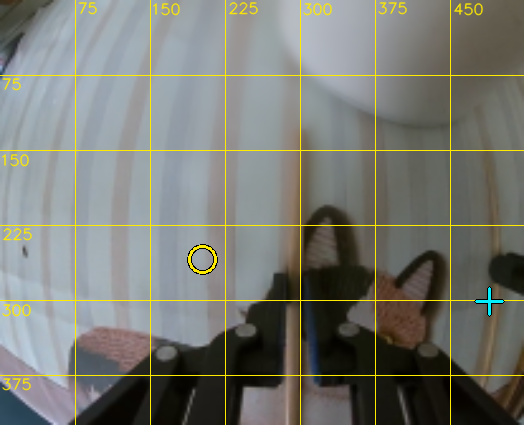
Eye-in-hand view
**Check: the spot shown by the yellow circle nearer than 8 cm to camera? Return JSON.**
{"estimate": false}

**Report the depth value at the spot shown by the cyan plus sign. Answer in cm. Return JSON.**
{"estimate_cm": 10.8}

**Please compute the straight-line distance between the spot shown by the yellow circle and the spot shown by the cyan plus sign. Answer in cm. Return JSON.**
{"estimate_cm": 17.6}

